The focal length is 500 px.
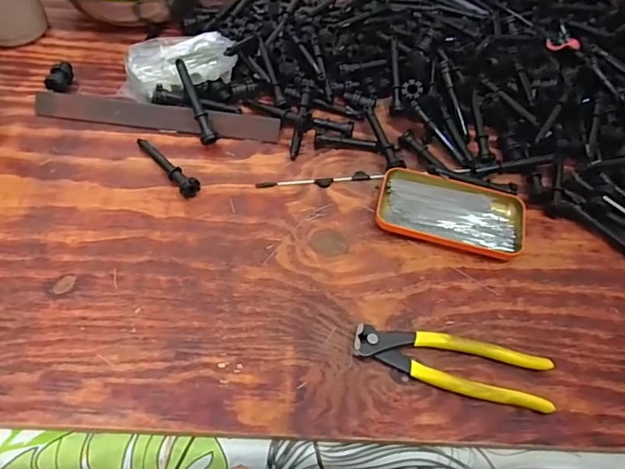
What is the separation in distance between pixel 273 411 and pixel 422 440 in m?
0.121

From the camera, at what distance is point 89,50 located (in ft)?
2.095

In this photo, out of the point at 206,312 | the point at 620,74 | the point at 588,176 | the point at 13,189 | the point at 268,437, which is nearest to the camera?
the point at 268,437

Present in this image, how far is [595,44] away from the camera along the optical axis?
648 mm

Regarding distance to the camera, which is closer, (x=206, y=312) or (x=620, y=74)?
(x=206, y=312)

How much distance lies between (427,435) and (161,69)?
0.470 m

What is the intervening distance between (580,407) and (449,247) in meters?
0.179

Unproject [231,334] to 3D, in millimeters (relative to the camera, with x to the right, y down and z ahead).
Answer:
(-70, 86, 434)

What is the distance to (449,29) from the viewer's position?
0.679 metres

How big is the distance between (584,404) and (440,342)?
5.35 inches

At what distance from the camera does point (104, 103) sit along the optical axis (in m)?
0.570

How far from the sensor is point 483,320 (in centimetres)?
46.4

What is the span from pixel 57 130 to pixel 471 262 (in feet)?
1.515

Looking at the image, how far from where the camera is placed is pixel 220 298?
1.486ft

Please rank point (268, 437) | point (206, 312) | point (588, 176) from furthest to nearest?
point (588, 176), point (206, 312), point (268, 437)

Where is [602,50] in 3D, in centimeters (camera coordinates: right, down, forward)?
(37.7, -24.0, 65.8)

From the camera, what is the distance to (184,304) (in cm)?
44.6

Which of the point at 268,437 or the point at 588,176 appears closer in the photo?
the point at 268,437

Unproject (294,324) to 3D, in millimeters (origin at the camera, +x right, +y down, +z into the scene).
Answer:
(-16, 79, 444)

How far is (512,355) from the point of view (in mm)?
429

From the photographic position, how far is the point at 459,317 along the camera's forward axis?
0.461 metres

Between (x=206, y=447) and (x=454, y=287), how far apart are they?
261 mm
